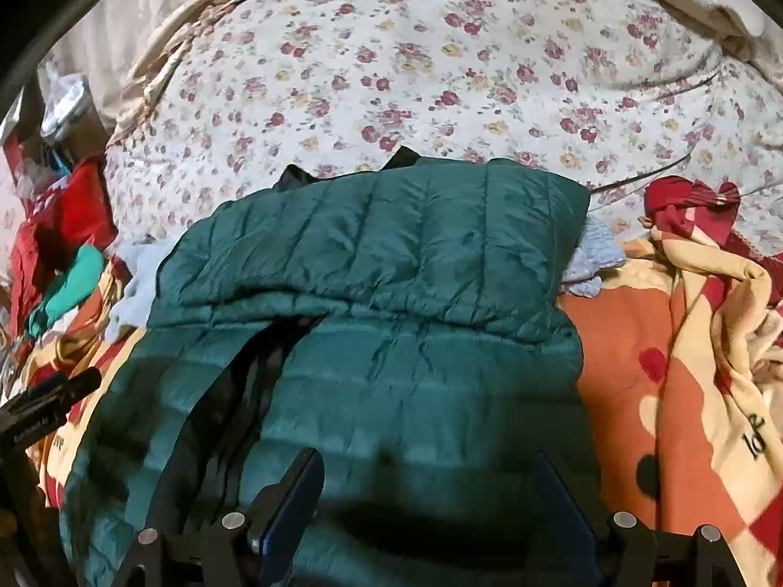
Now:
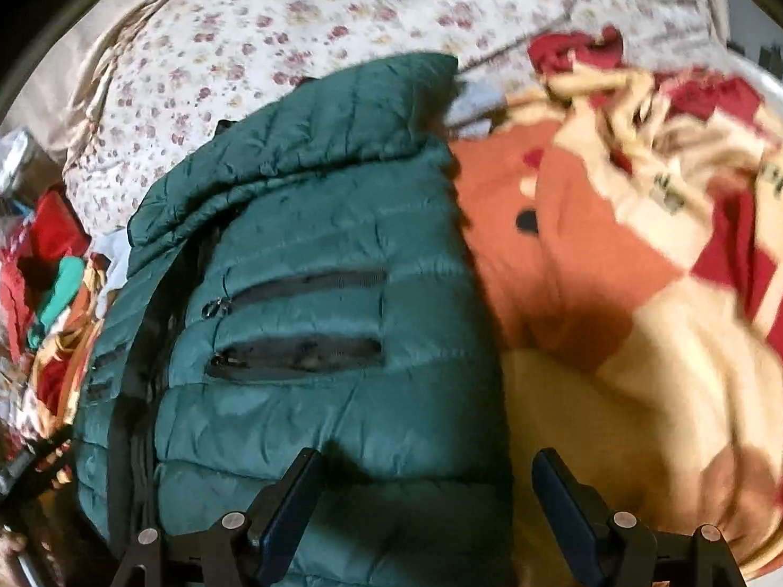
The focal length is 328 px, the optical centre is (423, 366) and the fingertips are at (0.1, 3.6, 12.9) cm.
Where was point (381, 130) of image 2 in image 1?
[519, 302]
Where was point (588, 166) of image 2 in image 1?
[704, 402]
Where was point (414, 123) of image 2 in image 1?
[552, 295]
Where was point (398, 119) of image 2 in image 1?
[538, 287]
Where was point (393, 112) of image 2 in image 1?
[531, 274]
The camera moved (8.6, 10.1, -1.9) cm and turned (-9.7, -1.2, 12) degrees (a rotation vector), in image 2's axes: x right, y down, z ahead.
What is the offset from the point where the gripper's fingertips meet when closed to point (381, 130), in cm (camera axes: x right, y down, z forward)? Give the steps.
Same point in image 1: (519, 302)
Lens distortion: too large to triangulate
Depth by eye ≈ 21.0 cm
Right of the camera ≈ -3.3 cm
Down from the camera ≈ -18.8 cm
Offset = (right, down, depth) − fingertips = (-3.3, -18.8, 21.0) − (0.1, 3.6, 12.9) = (-3.4, -22.4, 8.1) cm
Would the fingertips close on that exact spot? no
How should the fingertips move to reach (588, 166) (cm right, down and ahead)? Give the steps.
Same point in image 1: (704, 402)
Lens distortion: too large to triangulate
Depth by eye ≈ 18.6 cm
Right of the camera ≈ 12.3 cm
Down from the camera ≈ -14.8 cm
Offset = (right, down, depth) − fingertips = (12.3, -14.8, 18.6) − (0.1, 3.6, 12.9) = (12.2, -18.4, 5.7) cm
Would the fingertips close on that exact spot? no
